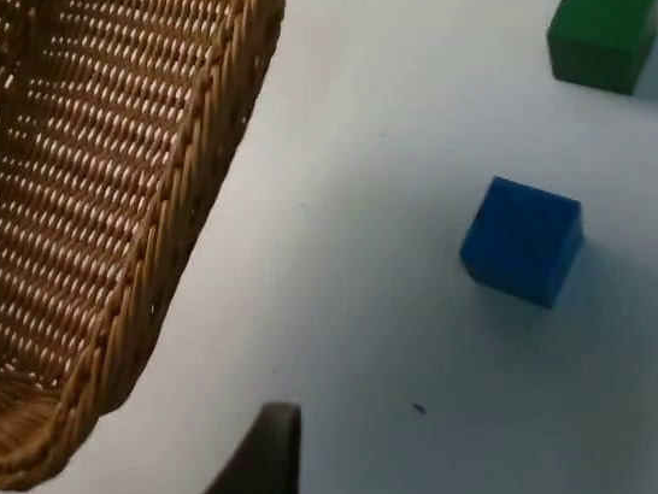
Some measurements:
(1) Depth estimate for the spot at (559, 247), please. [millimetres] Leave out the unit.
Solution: 388
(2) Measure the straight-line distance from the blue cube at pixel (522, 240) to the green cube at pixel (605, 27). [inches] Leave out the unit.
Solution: 5.4
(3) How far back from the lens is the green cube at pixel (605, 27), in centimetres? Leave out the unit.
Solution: 42.8
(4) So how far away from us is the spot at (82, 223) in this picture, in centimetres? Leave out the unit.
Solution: 34.2
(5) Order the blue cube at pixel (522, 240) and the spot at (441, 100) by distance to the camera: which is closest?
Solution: blue cube at pixel (522, 240)
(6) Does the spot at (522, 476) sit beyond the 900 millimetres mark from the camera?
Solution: no
